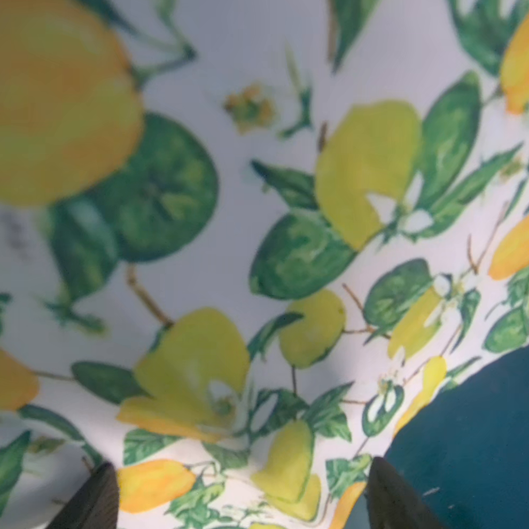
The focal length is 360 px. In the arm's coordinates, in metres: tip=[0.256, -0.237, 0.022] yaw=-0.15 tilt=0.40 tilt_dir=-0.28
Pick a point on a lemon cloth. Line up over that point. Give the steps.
Lemon cloth: at (173, 185)
Going straight down, the gripper lands at: (246, 450)
Gap right in the picture ≈ -0.011 m
Gap up in the picture ≈ 0.071 m
Picture right, in the arm's axes = (cos(yaw), sin(yaw)) = (cos(-0.15), sin(-0.15)) = (0.989, -0.149)
Picture up, in the arm's axes = (-sin(yaw), cos(yaw)) = (0.149, 0.989)
Move = gap right × picture right + gap up × picture up = -0.011 × (0.989, -0.149) + 0.071 × (0.149, 0.989) = (0.000, 0.072) m
Target = tip + move = (0.256, -0.237) + (0.000, 0.072) = (0.256, -0.165) m
Distance to move = √(0.000² + 0.072²) = 0.072 m
Lined up before moving (within 0.02 m)? 0.072 ≥ 0.02, so no
